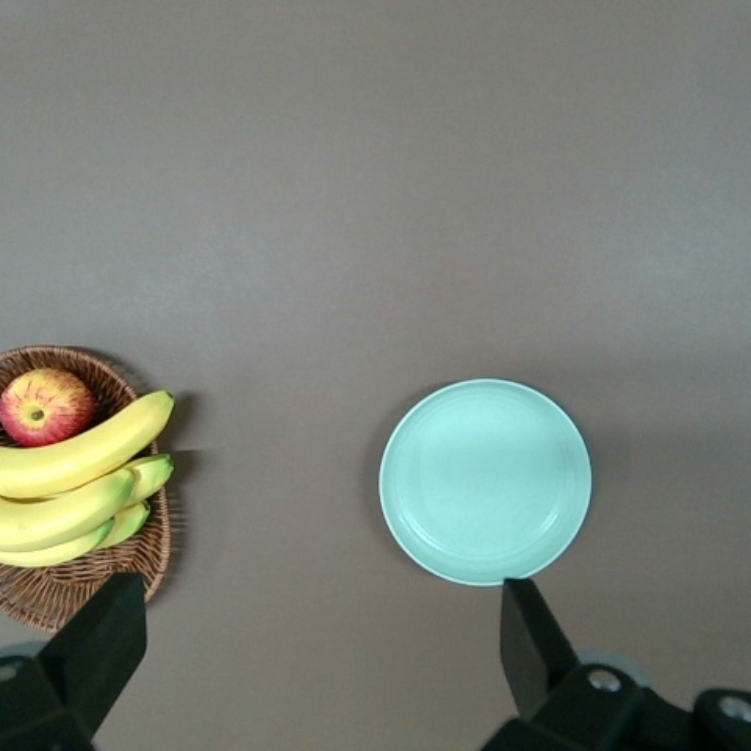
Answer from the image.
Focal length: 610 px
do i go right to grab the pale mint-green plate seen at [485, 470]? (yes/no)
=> yes
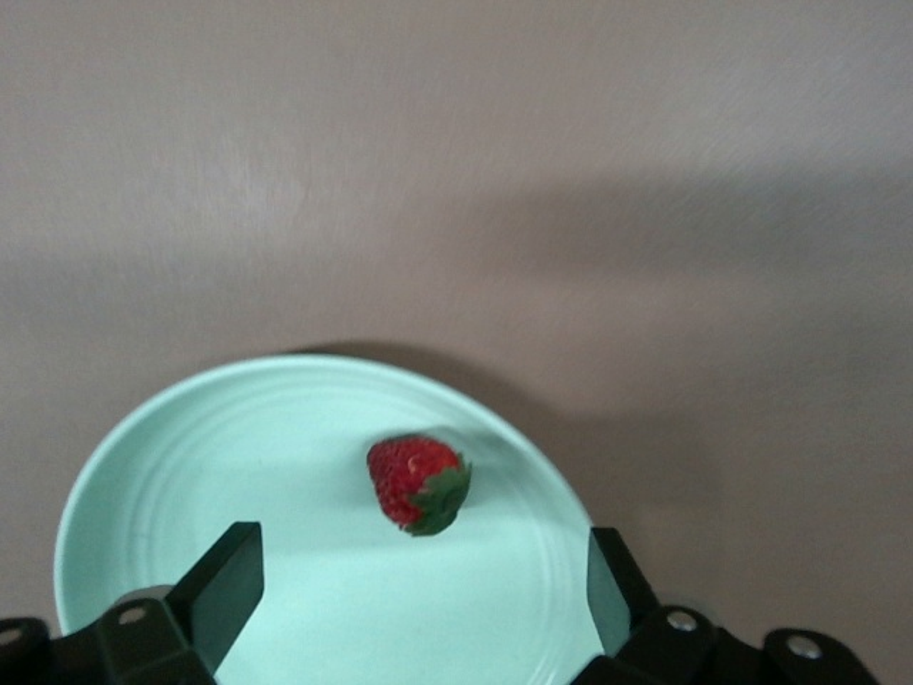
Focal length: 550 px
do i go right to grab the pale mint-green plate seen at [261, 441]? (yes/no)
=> no
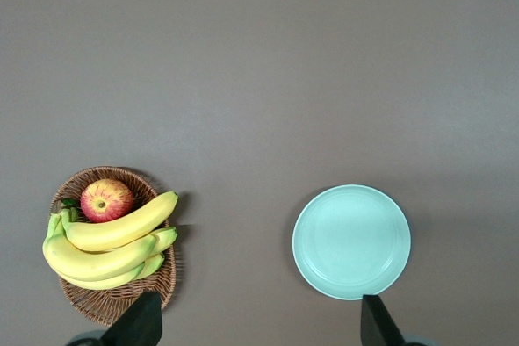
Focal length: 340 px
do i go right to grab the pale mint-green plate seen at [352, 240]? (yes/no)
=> yes
